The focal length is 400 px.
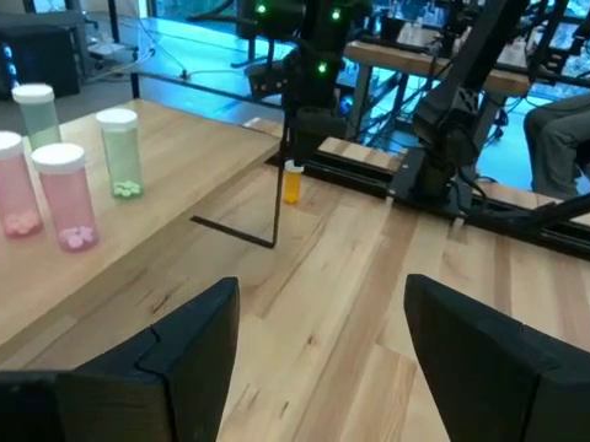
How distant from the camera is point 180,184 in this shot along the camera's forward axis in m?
0.325

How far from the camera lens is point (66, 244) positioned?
240 mm

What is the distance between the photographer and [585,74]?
1683 mm

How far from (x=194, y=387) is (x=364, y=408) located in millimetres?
308

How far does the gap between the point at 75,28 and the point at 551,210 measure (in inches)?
147.82

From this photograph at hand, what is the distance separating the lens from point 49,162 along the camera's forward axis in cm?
20.8

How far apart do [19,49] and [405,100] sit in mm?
2714

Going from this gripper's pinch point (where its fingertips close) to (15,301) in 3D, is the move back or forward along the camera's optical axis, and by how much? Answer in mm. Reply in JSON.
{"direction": "forward", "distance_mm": 94}

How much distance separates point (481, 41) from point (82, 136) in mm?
489

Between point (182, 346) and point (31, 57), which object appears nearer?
point (182, 346)

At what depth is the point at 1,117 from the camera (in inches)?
105.39

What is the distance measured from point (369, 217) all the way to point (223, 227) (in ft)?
0.706

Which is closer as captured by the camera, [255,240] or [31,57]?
[255,240]

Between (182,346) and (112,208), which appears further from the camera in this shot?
(112,208)

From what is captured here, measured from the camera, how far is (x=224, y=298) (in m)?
0.089

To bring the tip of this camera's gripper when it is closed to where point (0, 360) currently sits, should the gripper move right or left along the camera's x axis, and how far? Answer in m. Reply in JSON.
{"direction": "left", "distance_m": 0.148}

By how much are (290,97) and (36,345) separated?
376 millimetres

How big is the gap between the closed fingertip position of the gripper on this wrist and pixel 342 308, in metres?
0.335

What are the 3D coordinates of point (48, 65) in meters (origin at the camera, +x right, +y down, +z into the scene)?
(-1.839, -1.160, 2.912)

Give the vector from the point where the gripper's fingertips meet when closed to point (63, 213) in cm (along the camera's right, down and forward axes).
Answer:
(-14.3, -2.5, 11.9)

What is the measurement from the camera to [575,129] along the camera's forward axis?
1657mm

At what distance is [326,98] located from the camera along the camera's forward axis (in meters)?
0.487

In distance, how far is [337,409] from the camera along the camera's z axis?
334mm

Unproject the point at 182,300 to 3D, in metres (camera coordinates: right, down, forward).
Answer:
(-0.118, 0.083, 0.415)

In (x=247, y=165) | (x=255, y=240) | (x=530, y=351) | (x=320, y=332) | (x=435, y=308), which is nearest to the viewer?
(x=530, y=351)

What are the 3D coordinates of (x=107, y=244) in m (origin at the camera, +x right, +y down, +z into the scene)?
(-0.120, 0.015, 0.251)

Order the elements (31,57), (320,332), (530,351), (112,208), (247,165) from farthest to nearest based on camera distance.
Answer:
(31,57) → (320,332) → (247,165) → (112,208) → (530,351)
